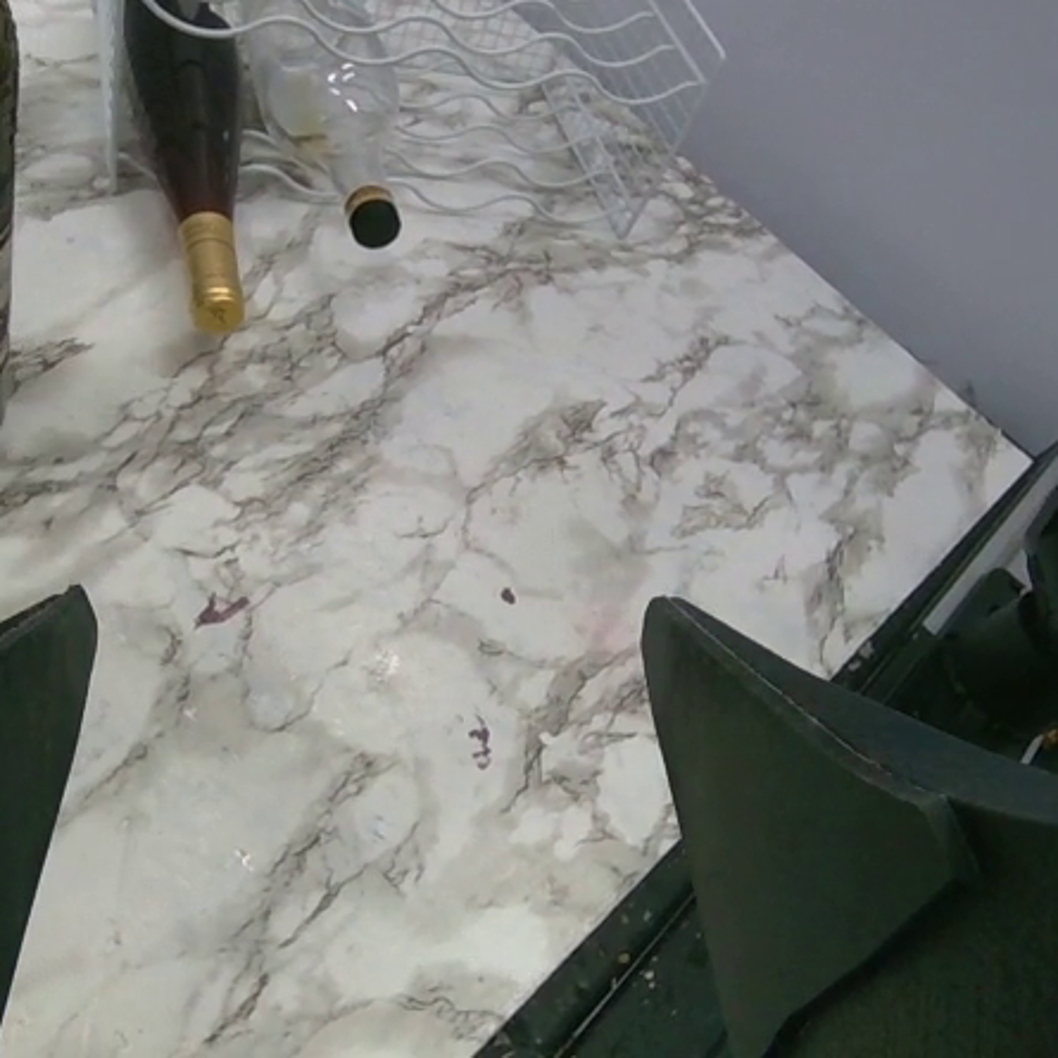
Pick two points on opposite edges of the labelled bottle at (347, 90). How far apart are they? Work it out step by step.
Actual span ≈ 9.1 cm
Endpoints: (264, 119), (394, 75)
Span in pixels = √((394 − 264)² + (119 − 75)²) = 137 px
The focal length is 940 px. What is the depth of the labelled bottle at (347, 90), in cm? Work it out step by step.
Depth = focal length × actual span / span in pixels = 940 × 9.1 / 137 = 62.4 cm
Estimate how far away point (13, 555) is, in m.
0.41
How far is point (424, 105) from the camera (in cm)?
72.9
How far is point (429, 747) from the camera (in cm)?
42.1
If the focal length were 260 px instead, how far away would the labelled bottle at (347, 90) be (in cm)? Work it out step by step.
Depth = focal length × actual span / span in pixels = 260 × 9.1 / 137 = 17.3 cm
